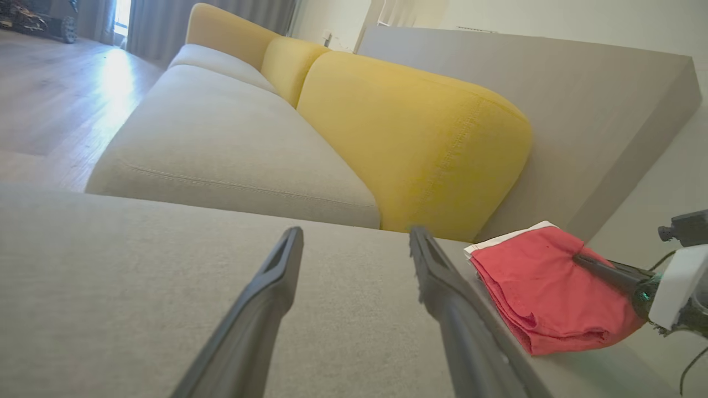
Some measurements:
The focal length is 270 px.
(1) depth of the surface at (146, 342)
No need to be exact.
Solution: Around 16 centimeters.
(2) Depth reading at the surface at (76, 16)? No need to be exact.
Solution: Around 207 centimeters.
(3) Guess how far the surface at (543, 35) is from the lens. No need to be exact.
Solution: Around 100 centimeters.
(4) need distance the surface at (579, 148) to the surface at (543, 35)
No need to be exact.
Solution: Around 66 centimeters.
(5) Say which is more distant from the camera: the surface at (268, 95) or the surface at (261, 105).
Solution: The surface at (268, 95).
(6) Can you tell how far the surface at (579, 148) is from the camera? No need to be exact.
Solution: Around 65 centimeters.
